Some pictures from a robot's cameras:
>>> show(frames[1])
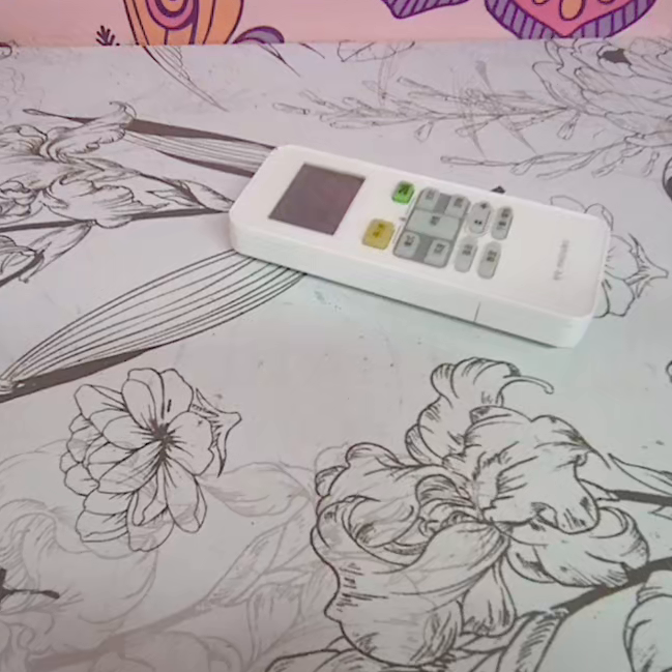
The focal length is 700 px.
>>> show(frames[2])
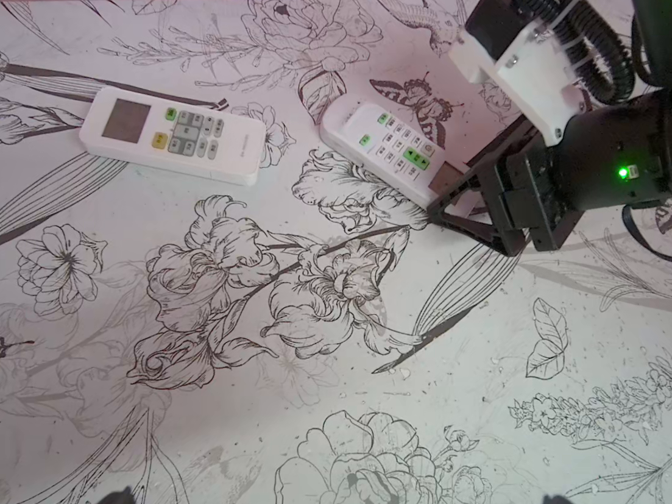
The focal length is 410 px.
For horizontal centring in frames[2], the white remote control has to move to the right.
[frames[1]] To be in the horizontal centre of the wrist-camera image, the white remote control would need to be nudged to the left.
